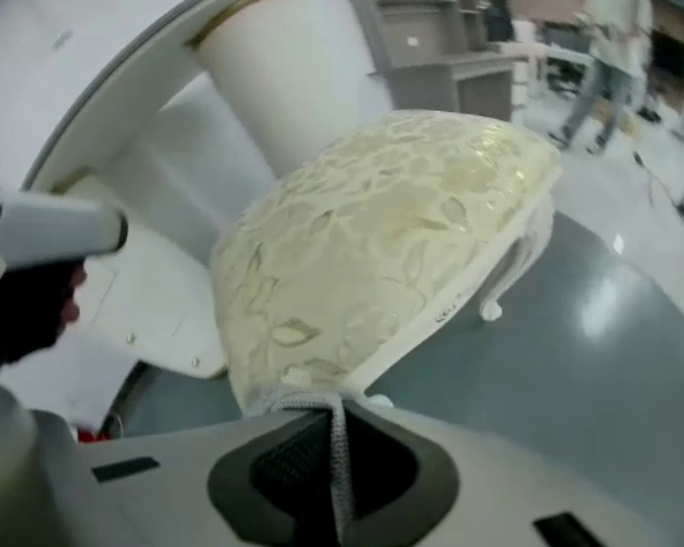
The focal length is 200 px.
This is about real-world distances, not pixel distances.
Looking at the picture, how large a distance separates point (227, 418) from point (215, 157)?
0.98 metres

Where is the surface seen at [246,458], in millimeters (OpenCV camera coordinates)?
(-30, 57, 45)

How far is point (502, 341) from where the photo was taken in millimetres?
382

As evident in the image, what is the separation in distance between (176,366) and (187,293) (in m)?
0.28

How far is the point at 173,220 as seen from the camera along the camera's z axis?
721mm

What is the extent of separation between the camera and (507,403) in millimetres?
306

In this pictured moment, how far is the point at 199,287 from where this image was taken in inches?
22.78

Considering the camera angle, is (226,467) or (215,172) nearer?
(226,467)

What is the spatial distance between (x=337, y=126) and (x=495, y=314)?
57.0 centimetres

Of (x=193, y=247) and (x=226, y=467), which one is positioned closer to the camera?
(x=226, y=467)

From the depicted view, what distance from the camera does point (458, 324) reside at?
439 millimetres

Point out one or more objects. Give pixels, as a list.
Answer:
- cloth (335,469)
- cushioned seat (376,246)

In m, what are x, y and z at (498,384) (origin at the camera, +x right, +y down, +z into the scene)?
(0.337, 0.226, 0.336)

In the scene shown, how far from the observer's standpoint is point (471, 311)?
444 millimetres

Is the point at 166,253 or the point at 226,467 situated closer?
the point at 226,467

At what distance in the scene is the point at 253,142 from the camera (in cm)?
47.9

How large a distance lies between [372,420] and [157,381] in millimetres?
1332

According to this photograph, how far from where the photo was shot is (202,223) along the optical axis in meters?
0.80
